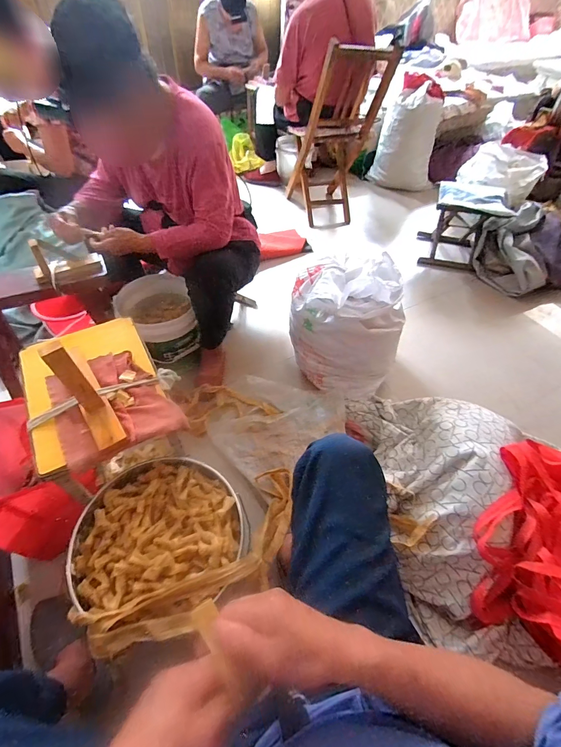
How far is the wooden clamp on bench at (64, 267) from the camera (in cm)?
88.6
